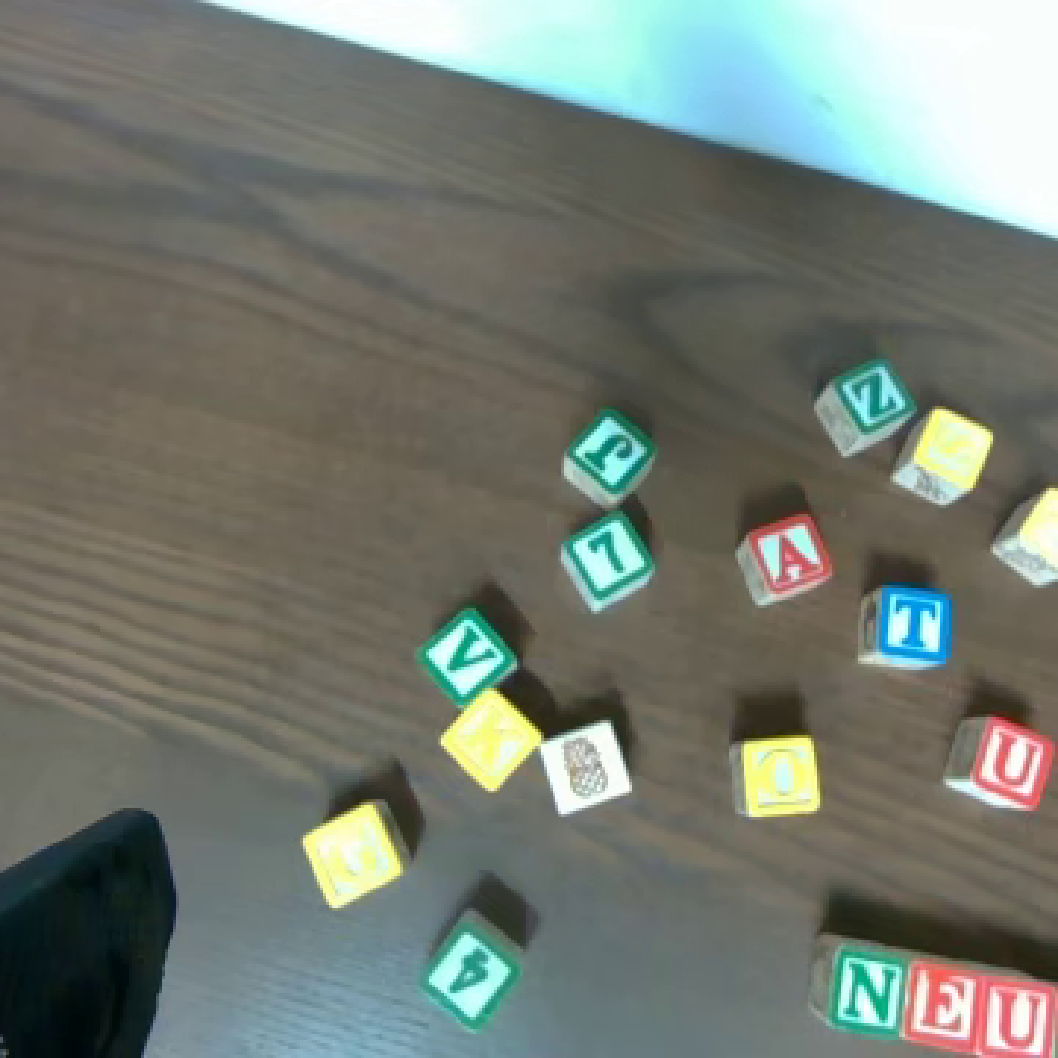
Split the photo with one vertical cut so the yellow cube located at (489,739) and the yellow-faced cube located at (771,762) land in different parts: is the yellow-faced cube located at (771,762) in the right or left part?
right

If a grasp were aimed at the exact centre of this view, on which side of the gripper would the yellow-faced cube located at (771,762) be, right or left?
right

